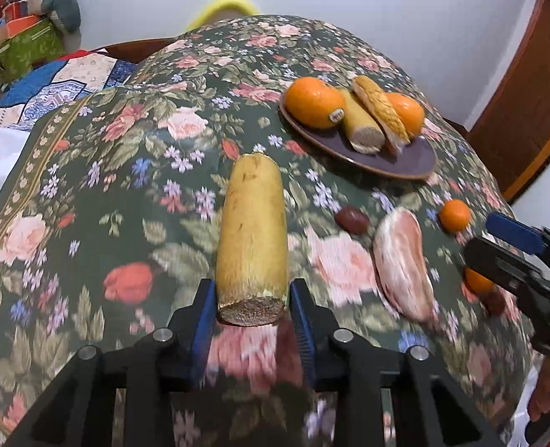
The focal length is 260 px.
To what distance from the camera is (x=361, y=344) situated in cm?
7.3

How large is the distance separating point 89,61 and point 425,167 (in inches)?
37.13

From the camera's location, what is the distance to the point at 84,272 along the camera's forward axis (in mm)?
118

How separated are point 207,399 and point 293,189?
15.5cm

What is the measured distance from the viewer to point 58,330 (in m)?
0.096

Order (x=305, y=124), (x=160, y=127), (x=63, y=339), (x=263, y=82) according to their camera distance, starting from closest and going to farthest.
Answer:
(x=63, y=339), (x=160, y=127), (x=305, y=124), (x=263, y=82)

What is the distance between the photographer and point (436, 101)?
161.8 cm

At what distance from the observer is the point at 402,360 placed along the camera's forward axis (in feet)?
0.215

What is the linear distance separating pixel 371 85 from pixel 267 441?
1.005 feet

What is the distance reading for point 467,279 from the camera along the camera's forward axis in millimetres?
177

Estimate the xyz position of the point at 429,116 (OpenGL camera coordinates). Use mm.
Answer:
(311, 210, -414)

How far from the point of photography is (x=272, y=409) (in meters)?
0.100

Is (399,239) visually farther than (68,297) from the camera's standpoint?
Yes

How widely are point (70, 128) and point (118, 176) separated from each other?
147 millimetres

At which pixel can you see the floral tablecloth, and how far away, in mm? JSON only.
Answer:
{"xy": [86, 203], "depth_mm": 155}

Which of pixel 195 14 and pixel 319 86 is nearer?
pixel 319 86

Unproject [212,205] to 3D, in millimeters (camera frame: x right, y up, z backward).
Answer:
(-40, 12, -164)

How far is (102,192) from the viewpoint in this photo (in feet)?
0.520
